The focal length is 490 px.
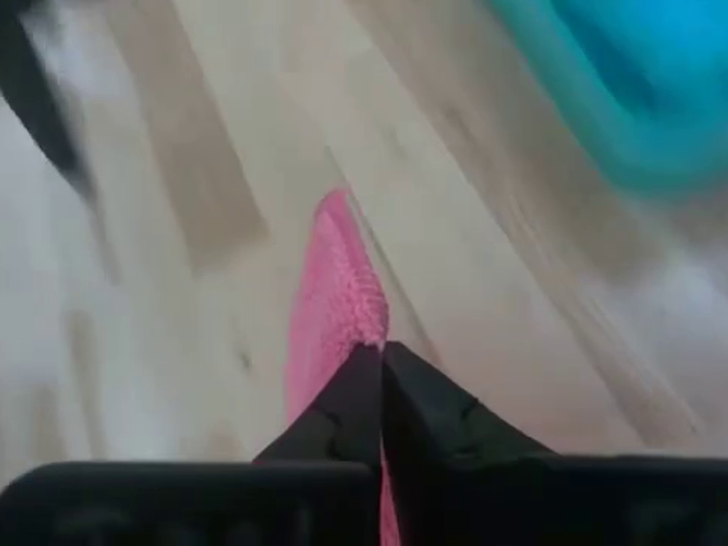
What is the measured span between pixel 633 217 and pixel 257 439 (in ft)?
0.540

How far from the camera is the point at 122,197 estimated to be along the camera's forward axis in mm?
268

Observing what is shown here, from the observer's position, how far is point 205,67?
0.271 meters

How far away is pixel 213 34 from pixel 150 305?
0.159 m

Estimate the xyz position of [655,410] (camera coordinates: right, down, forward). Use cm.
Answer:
(9.0, 4.2, 15.8)

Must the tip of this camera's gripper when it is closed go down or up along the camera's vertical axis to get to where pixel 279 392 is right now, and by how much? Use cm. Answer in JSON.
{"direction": "down", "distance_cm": 3.1}

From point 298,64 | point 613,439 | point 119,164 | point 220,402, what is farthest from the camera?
point 119,164

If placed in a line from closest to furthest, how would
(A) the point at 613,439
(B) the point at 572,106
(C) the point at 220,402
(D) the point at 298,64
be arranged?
1. (A) the point at 613,439
2. (B) the point at 572,106
3. (C) the point at 220,402
4. (D) the point at 298,64

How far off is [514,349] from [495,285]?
0.079 ft

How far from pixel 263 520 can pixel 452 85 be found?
0.680ft

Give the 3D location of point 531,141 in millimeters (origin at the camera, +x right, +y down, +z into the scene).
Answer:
(64, -50, 194)

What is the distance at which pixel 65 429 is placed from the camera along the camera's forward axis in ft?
0.786

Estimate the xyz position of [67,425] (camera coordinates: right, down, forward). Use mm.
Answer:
(-153, 79, 241)

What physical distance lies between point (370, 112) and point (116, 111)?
0.170 m

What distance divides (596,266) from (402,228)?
0.072m

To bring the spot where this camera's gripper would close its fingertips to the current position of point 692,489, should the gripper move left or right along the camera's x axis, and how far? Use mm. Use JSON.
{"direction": "right", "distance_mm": 22}

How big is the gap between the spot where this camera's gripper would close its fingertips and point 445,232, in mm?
98

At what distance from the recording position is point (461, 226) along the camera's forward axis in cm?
19.5

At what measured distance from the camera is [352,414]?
0.070 metres

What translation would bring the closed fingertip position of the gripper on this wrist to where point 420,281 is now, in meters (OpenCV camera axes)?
(0.020, -0.016, 0.086)

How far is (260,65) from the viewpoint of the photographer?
0.256 metres

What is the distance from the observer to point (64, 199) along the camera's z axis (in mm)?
286

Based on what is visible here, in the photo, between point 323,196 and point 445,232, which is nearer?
point 445,232

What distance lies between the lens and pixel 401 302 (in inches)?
7.70

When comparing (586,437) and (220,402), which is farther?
(220,402)

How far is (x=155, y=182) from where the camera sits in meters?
0.261
